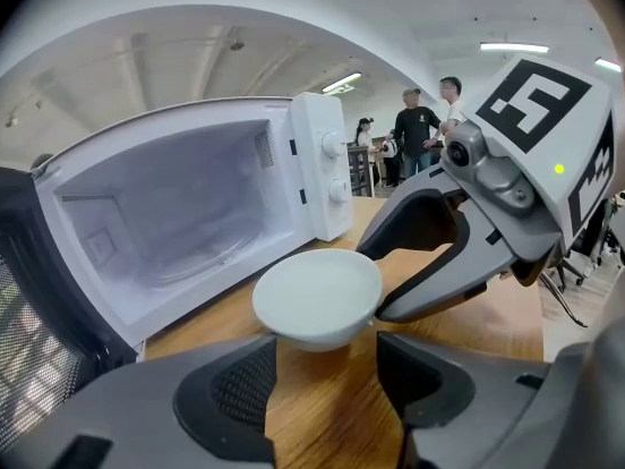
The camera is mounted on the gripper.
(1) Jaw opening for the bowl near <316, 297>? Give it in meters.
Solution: Best guess: 0.075 m.
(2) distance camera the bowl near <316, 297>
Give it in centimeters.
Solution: Approximately 10.5 cm.
